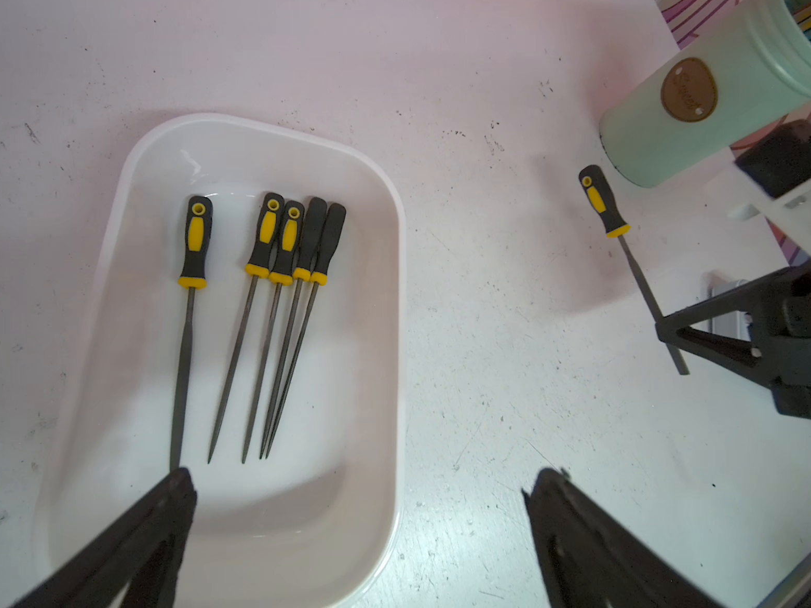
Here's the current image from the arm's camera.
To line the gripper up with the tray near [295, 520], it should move 4.3 cm to the left and 13.9 cm down.
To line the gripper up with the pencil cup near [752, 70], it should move 33.3 cm to the right and 11.2 cm up.
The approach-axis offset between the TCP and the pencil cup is 28.1 cm.
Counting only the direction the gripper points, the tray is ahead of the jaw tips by 7.7 cm.
